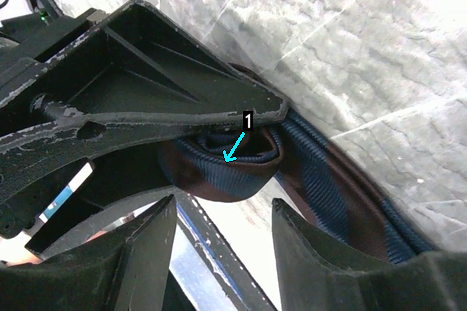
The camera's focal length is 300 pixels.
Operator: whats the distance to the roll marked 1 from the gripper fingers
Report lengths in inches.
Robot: roughly 1.2 in
